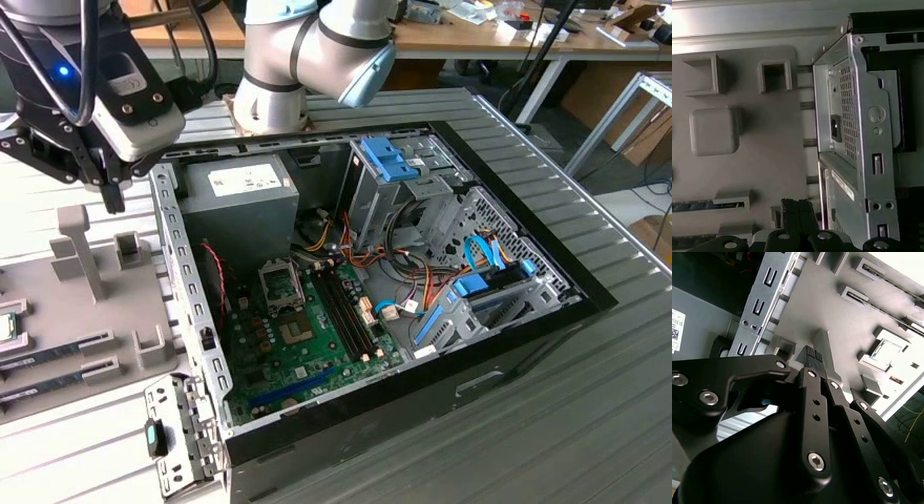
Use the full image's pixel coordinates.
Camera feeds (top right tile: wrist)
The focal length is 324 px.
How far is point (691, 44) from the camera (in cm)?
35.2
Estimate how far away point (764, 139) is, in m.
0.34
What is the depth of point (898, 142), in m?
0.18
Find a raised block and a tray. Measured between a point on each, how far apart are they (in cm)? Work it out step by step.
Raised block: pixel (714, 129), depth ≈ 20.2 cm
Tray: pixel (718, 73), depth ≈ 31.1 cm
Difference across the image ≈ 4.4 cm
Depth difference = 31.1 − 20.2 = 10.9 cm
Total distance = √(difference across the image² + depth difference²) = √(4.4² + 10.9²) = 11.8 cm
